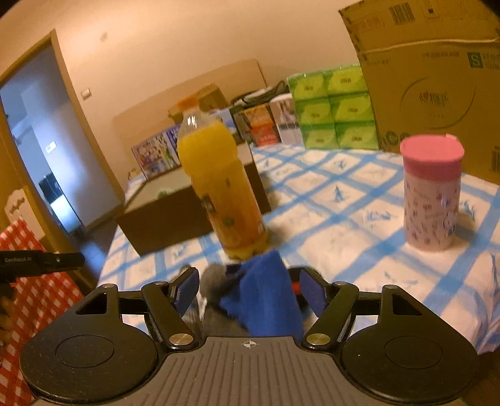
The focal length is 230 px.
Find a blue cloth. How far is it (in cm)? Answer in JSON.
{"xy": [262, 303], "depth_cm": 21.9}
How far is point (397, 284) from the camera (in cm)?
23.2
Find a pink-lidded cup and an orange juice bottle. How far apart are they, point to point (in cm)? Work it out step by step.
Pink-lidded cup: pixel (431, 158), depth ≈ 19.4 cm
Orange juice bottle: pixel (207, 150), depth ≈ 31.1 cm
Offset in the image plane ≈ 26.0 cm
Depth offset = 31.1 - 19.4 = 11.7 cm
Distance = sqrt(offset in the image plane^2 + depth offset^2) = sqrt(26.0^2 + 11.7^2) = 28.5 cm
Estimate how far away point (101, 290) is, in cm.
8.5
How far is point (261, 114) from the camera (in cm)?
89.1
